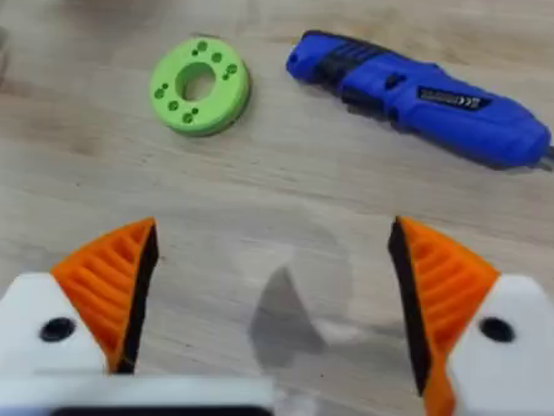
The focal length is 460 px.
- Pixel (34, 44): how much farther than pixel (184, 283)? [mm] Reply in plain English.
- Pixel (34, 44) sits 86 mm further back.
- Pixel (126, 78): how much farther than pixel (469, 231)? [mm] Reply in plain English.
- Pixel (126, 78) sits 86 mm further back.
- Is pixel (474, 15) nearer than 870 mm to the camera or not?
- yes
- How far back from the lens is pixel (248, 170)? [mm] Reply in plain English.
- Roughly 397 mm from the viewpoint.
- Give me the depth of pixel (224, 204). [mm] Reply in plain English.
- Depth: 395 mm.
